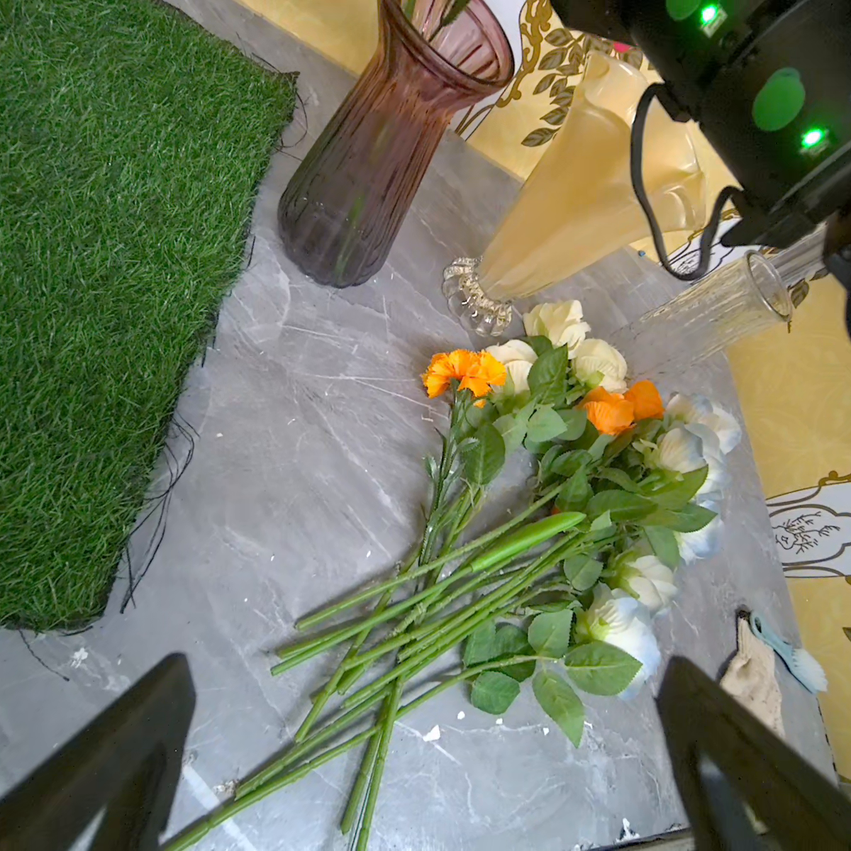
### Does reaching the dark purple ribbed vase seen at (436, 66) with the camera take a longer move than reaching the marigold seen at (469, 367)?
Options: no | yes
no

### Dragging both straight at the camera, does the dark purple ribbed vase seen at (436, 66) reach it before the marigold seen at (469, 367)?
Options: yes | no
yes

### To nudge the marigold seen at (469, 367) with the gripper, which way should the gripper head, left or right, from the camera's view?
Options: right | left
right

